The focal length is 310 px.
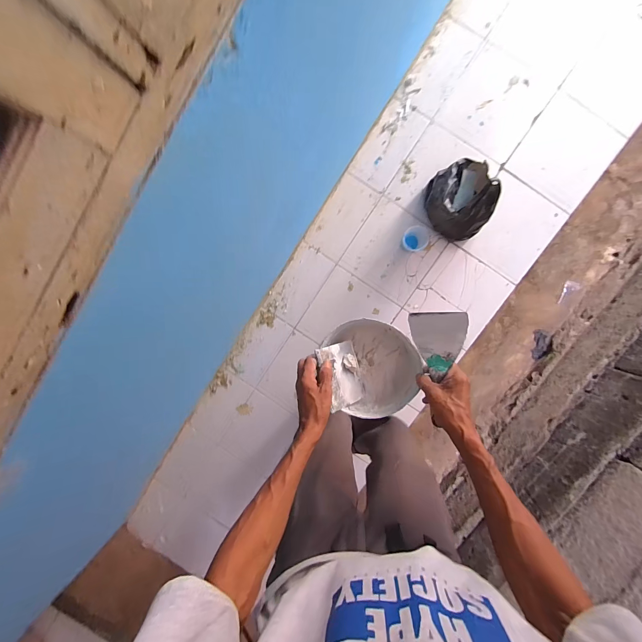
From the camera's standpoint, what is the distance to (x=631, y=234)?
3.888 ft

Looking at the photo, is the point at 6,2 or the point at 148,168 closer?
the point at 6,2

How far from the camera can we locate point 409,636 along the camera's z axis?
23.0 centimetres

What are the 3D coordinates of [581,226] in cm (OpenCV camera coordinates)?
(102.3, -37.1, 121.0)

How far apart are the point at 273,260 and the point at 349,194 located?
42.0 cm

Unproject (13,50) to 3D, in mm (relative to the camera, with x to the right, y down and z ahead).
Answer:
(-185, -163, 185)

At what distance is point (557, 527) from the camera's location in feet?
2.822

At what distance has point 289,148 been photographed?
1.171 m

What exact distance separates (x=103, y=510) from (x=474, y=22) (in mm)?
2351

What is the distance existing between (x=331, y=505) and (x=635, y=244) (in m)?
1.442

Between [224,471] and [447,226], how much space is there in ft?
4.802

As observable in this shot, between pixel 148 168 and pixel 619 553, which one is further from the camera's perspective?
pixel 619 553

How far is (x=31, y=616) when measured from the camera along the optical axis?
1.075 metres

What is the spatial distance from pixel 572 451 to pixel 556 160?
3.324 feet

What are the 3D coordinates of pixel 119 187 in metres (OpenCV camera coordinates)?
(-0.205, -0.136, 0.314)

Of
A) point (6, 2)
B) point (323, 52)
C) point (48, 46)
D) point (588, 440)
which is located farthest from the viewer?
point (323, 52)

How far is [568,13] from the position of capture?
1.104m

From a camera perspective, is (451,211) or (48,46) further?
(451,211)

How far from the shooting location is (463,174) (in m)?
1.082

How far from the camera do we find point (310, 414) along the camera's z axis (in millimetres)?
518

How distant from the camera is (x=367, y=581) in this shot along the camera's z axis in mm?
294

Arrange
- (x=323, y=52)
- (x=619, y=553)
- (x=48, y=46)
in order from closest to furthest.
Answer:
(x=48, y=46)
(x=619, y=553)
(x=323, y=52)

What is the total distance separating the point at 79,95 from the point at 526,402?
1486 mm
